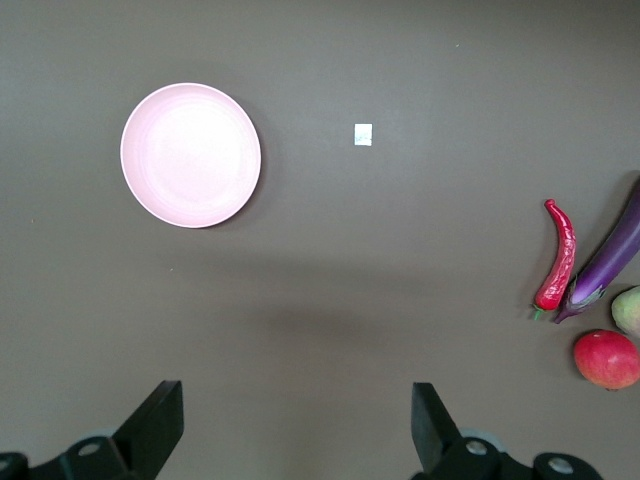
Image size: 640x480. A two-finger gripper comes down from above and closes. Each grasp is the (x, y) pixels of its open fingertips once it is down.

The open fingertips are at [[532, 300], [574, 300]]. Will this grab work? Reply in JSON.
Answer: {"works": false, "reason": "off_balance"}

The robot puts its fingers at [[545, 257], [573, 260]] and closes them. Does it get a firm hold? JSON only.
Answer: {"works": true}

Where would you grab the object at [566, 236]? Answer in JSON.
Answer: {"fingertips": [[541, 250], [582, 240]]}

